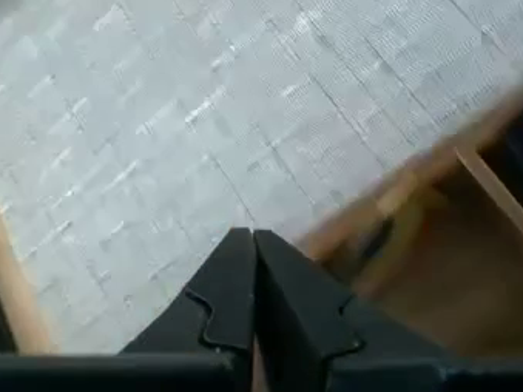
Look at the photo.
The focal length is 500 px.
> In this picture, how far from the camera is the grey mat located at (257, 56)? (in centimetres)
I'd say 21 centimetres.
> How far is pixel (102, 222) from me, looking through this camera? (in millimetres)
Somewhere near 242 millimetres.
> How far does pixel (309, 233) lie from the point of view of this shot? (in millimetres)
200 millimetres.
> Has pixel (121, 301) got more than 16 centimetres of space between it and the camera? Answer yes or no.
Yes.
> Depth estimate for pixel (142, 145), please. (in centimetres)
It's roughly 23 centimetres from the lens.
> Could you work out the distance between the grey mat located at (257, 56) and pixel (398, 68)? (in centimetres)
~6 centimetres
